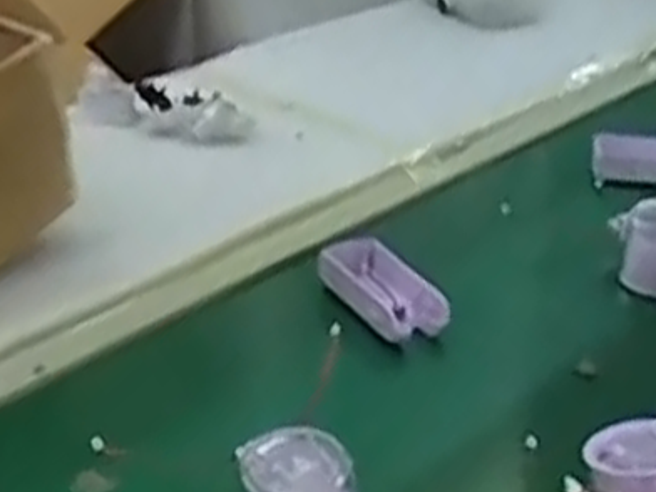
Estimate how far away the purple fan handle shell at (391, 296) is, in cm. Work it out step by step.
Endpoints: (328, 246), (437, 336)
Real span ~ 9.8 cm
Span in the image = sqrt((437 - 328)**2 + (336 - 246)**2) = 141 px
Focal length ~ 1260 px
Distance from the camera = focal length * real span / span in the image = 1260 * 9.8 / 141 = 87.6 cm
